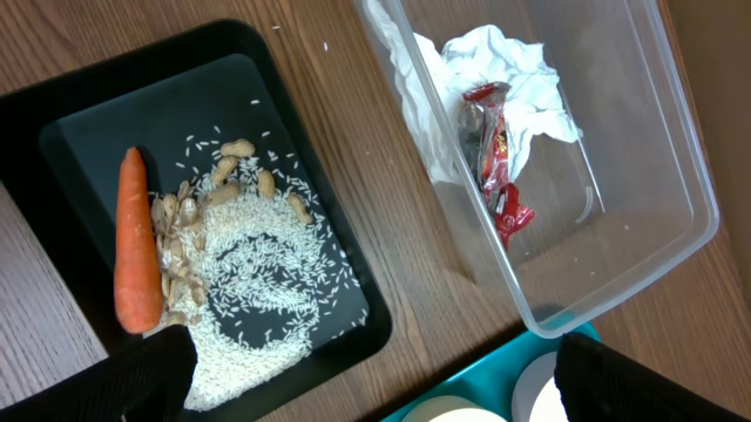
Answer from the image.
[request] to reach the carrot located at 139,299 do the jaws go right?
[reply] No
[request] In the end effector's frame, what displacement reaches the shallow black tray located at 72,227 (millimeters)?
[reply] left: 223, down: 59, forward: 171
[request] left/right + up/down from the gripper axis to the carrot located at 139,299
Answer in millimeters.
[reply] left: 169, down: 102
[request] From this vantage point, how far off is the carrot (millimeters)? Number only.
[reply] 269
